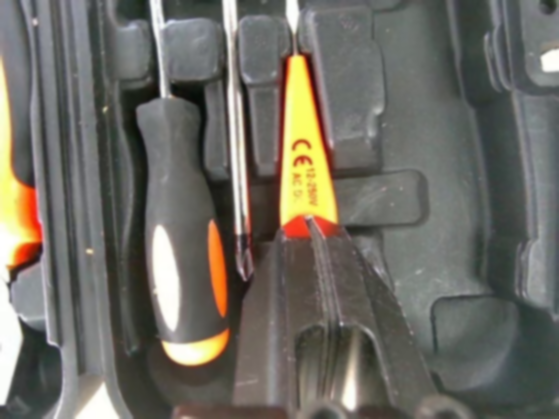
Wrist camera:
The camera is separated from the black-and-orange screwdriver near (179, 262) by 10 cm.
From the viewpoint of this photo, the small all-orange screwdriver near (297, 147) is 10 cm away.
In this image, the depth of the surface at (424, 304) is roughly 12 cm.
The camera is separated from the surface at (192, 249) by 10 cm.
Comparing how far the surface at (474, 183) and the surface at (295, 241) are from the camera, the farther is the surface at (474, 183).
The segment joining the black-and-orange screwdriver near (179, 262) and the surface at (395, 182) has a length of 7 cm.
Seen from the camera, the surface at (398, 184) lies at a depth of 12 cm.
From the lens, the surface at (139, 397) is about 10 cm away.
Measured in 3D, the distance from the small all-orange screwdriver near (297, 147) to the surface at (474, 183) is 6 cm.
